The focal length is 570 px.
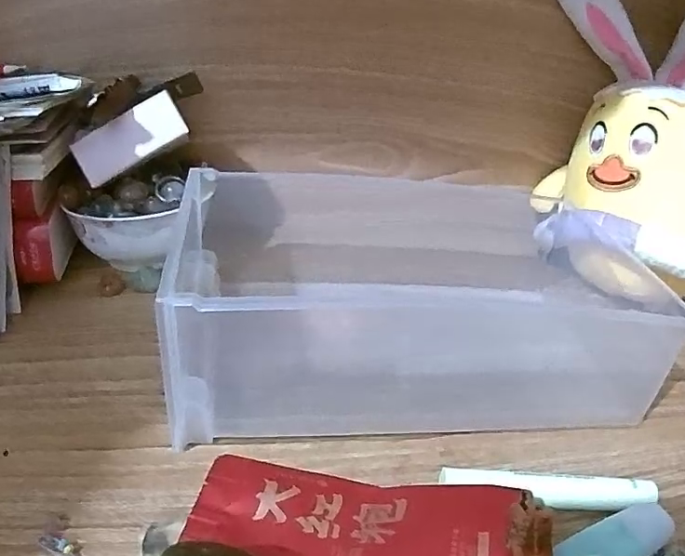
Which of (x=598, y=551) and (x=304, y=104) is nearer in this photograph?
(x=598, y=551)

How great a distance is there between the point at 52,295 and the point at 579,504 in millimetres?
336

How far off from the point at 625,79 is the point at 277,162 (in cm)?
30.4

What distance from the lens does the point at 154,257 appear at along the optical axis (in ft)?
1.183

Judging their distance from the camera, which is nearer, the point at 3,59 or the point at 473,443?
the point at 473,443

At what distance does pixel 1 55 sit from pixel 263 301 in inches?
12.76

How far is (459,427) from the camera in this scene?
264 millimetres

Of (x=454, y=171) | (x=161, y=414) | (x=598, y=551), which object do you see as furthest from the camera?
(x=454, y=171)

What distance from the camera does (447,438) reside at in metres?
0.264

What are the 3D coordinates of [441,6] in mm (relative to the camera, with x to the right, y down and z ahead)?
(78, -219, 416)

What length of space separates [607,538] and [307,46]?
0.378 meters

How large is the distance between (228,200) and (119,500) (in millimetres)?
199

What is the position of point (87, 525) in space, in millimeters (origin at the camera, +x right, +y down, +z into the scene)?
(-102, 94, 194)

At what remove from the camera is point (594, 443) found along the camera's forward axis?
27.0 centimetres

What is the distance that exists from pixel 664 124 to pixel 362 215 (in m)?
0.235

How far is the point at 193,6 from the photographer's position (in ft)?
1.246

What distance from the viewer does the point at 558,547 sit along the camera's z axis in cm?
18.8

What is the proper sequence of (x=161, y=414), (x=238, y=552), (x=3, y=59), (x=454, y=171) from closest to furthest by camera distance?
(x=238, y=552) < (x=161, y=414) < (x=3, y=59) < (x=454, y=171)

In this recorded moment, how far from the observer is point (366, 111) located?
0.446 metres

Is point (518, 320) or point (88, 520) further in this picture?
point (518, 320)

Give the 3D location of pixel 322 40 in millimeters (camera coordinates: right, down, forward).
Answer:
(-13, -184, 413)

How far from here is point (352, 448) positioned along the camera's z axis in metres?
0.251

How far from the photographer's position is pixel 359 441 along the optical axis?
10.08 inches
